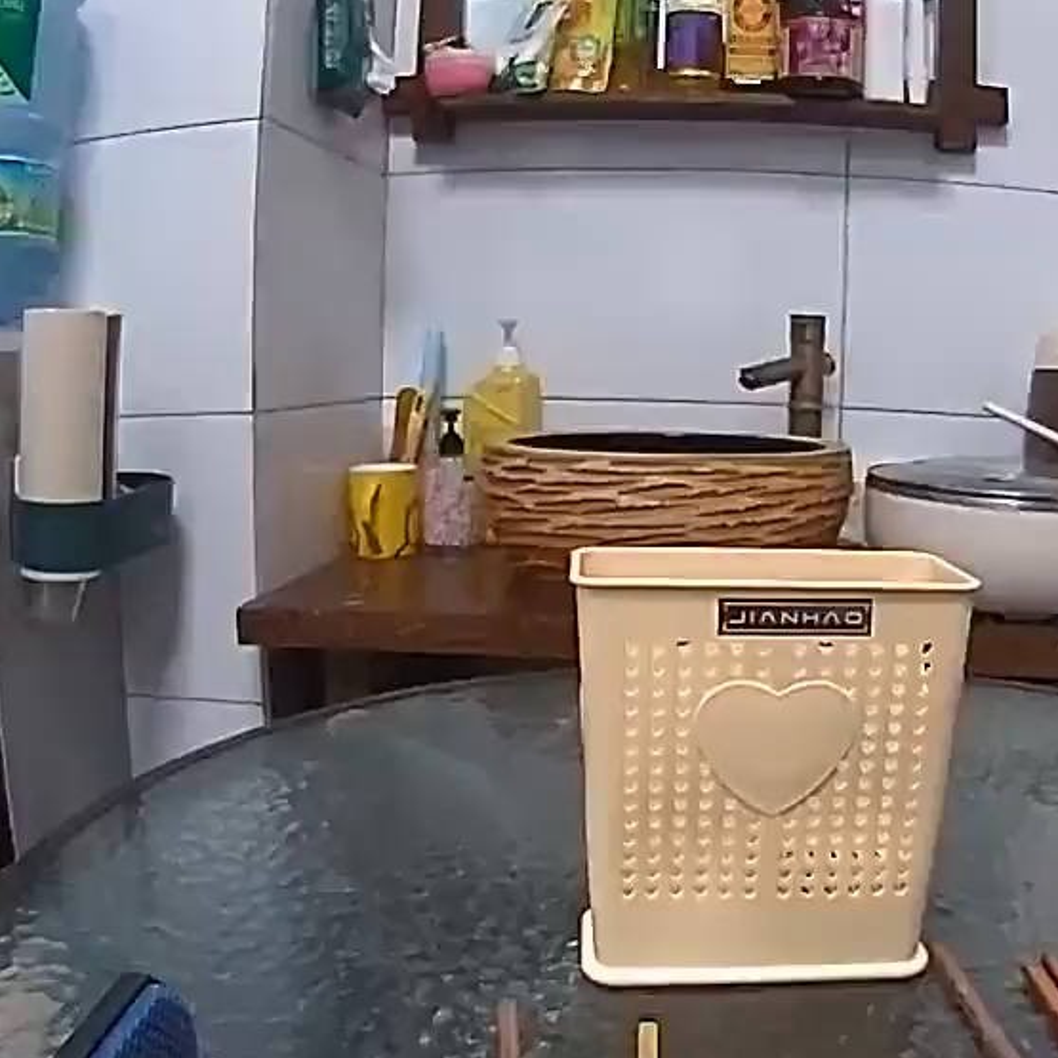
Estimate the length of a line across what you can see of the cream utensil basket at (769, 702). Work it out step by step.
Real size ≈ 13.2 cm
Edges: (586, 767), (948, 767)
Size in pixels = 948 − 586 = 362 px
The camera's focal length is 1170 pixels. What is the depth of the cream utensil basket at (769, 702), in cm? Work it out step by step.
Depth = focal length × real size ÷ size in pixels = 1170 × 13.2 ÷ 362 = 42.7 cm
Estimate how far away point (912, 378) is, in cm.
144.5
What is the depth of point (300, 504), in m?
1.241
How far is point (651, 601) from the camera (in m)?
0.396
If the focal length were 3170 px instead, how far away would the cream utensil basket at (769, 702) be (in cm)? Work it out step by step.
Depth = focal length × real size ÷ size in pixels = 3170 × 13.2 ÷ 362 = 115.6 cm
